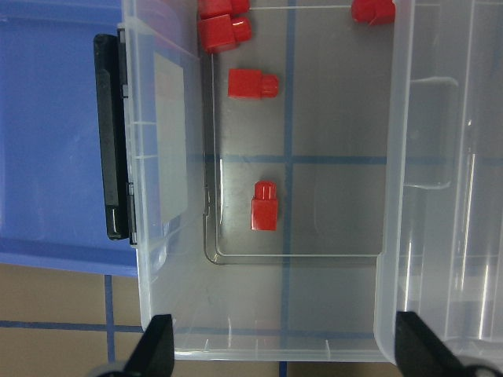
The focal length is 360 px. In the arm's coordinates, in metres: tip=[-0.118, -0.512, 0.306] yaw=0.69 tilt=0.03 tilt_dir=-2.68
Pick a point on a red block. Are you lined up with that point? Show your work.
Red block: at (264, 203)
Where the gripper would land: (272, 214)
Gap right in the image ≈ -0.009 m
Gap up in the image ≈ 0.013 m
Image right, in the arm's axes = (cos(yaw), sin(yaw)) = (cos(0.69), sin(0.69)) = (0.771, 0.637)
Image up, in the arm's axes = (-sin(yaw), cos(yaw)) = (-0.637, 0.771)
Move = gap right * image right + gap up * image up = -0.009 * (0.771, 0.637) + 0.013 * (-0.637, 0.771) = (-0.015, 0.004) m
New position = tip + move = (-0.118, -0.512) + (-0.015, 0.004) = (-0.133, -0.508) m
Length of the move = sqrt((-0.015)^2 + 0.004^2) = 0.016 m
Lined up (within 0.02 m)? 0.016 < 0.02, so yes
